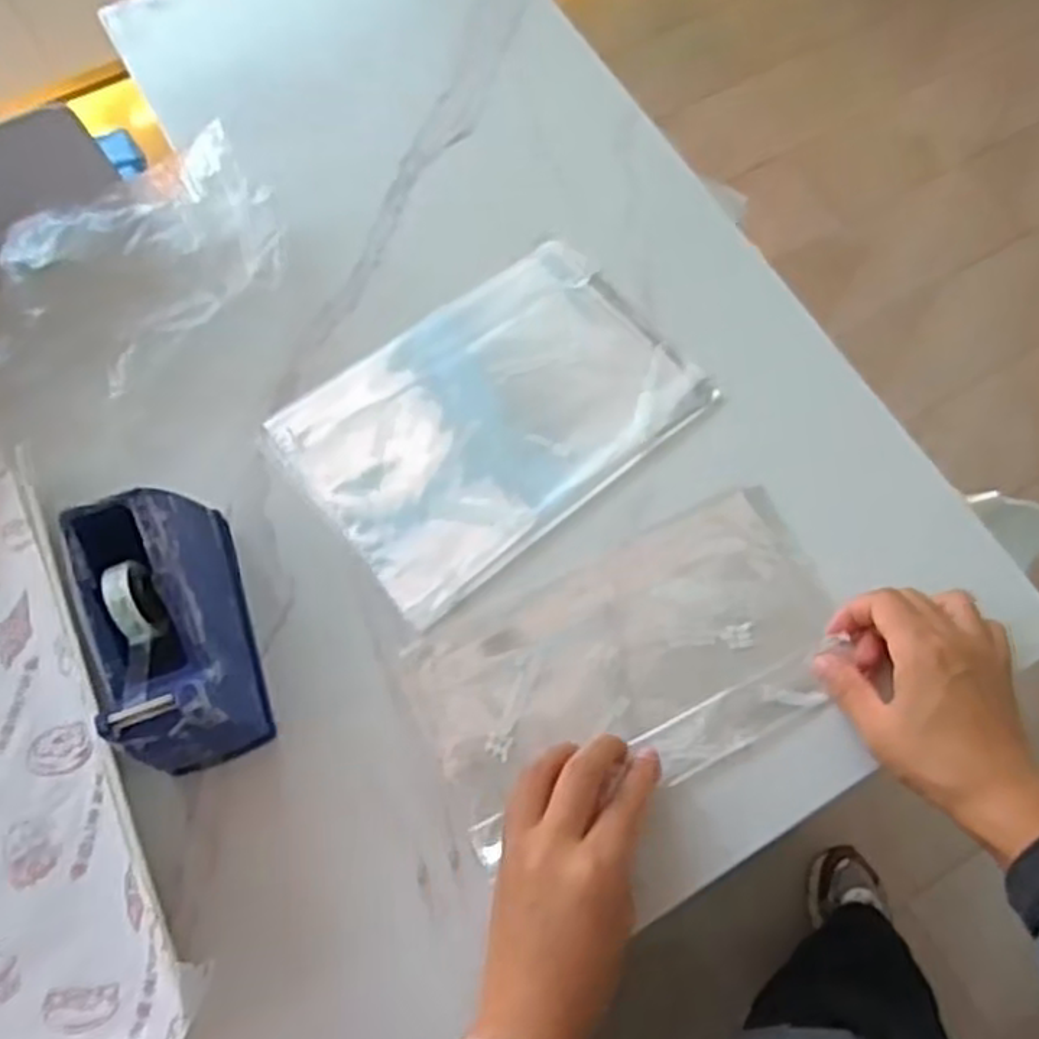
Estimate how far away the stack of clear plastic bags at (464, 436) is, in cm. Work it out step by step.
Edge pixels: (336, 529), (626, 303)
True size ≈ 22.6 cm
Size in pixels = √((626 - 336)² + (529 - 303)²) = 368 px
Focal length ≈ 900 px
Distance = focal length × true size / size in pixels = 900 × 22.6 / 368 = 55.3 cm
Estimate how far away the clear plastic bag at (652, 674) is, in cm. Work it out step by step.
Edge pixels: (440, 762), (822, 582)
True size ≈ 23.2 cm
Size in pixels = √((822 - 440)² + (762 - 582)²) = 422 px
Distance = focal length × true size / size in pixels = 900 × 23.2 / 422 = 49.5 cm
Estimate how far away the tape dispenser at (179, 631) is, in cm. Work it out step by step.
Edge pixels: (134, 489), (195, 771)
True size ≈ 14.7 cm
Size in pixels = √((195 - 134)² + (771 - 489)²) = 289 px
Distance = focal length × true size / size in pixels = 900 × 14.7 / 289 = 45.8 cm
